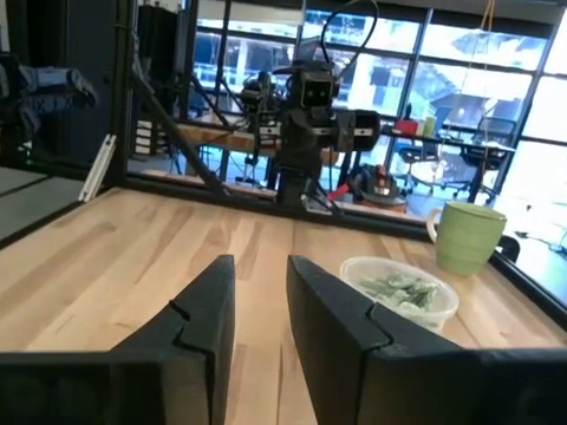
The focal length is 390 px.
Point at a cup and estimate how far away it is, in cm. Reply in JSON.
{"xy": [467, 235], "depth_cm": 57.8}
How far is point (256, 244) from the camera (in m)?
0.612
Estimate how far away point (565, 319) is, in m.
0.489
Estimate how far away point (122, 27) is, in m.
0.696
